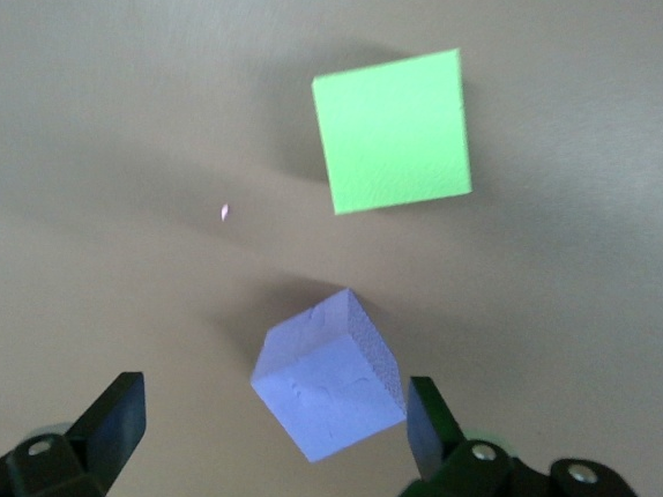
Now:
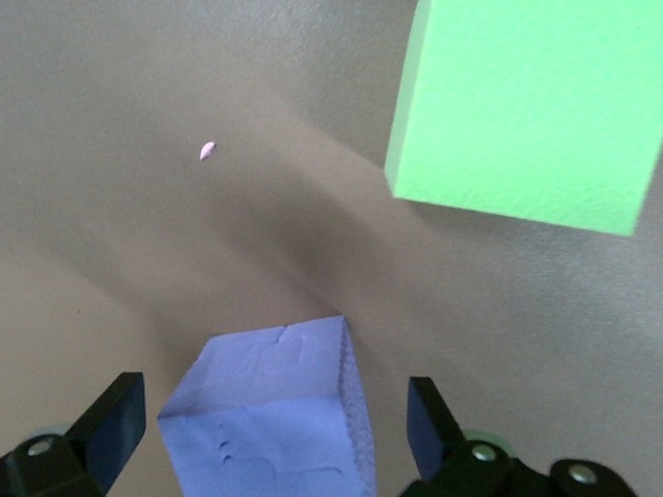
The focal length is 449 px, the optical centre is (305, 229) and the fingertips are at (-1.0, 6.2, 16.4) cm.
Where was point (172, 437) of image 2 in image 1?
[262, 391]
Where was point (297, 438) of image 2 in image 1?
[335, 368]
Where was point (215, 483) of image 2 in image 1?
[297, 411]
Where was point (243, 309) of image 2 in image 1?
[283, 304]
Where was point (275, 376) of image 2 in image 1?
[312, 337]
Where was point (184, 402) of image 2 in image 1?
[263, 371]
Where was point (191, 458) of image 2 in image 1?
[277, 400]
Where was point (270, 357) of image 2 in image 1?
[308, 328]
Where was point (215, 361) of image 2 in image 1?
[275, 342]
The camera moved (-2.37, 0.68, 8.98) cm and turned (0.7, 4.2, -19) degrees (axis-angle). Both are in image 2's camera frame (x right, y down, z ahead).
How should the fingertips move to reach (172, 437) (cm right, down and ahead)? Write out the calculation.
Match in image 1: (262, 391)
Lens distortion: small
Without the rotation = (262, 391) rotated by (-0.7, -4.2, 19) degrees = (176, 371)
Shift in y = 371 - 437 = -66 px
Pixels from centre = 371 - 229 = 142 px
Depth = (focal length · move down - pixels from centre · move ahead) / shift = (449 · 0.68 - 142 · 8.98) / (-66) = (305.32 - 1275.16) / (-66) = -969.84 / (-66) = 14.7 cm
Right of the camera = (x - centre x) · depth / focal length = (172 - 305) · 14.7 / 449 = -4.4 cm
Down from the camera = (y - centre y) · depth / focal length = (437 - 229) · 14.7 / 449 = 6.8 cm
From the fingertips = (right, down, depth) - fingertips = (-4.4, 6.8, 14.7) - (-1.0, 6.2, 16.4) = (-3.4, 0.6, -1.7) cm
Is that point where the fingertips would close? maybe
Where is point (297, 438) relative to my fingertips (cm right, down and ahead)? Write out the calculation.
Match in image 1: (335, 368)
Lens distortion: small
Without the rotation = (335, 368) rotated by (-0.7, -4.2, 19) degrees = (255, 371)
Shift in y = 371 - 438 = -67 px
Pixels from centre = 371 - 229 = 142 px
Depth = (focal length · move down - pixels from centre · move ahead) / shift = (449 · 0.68 - 142 · 8.98) / (-67) = (305.32 - 1275.16) / (-67) = -969.84 / (-67) = 14.5 cm
Right of the camera = (x - centre x) · depth / focal length = (297 - 305) · 14.5 / 449 = -0.3 cm
Down from the camera = (y - centre y) · depth / focal length = (438 - 229) · 14.5 / 449 = 6.7 cm
From the fingertips = (right, down, depth) - fingertips = (-0.3, 6.7, 14.5) - (-1.0, 6.2, 16.4) = (0.7, 0.5, -1.9) cm
Is that point where the fingertips would close? yes
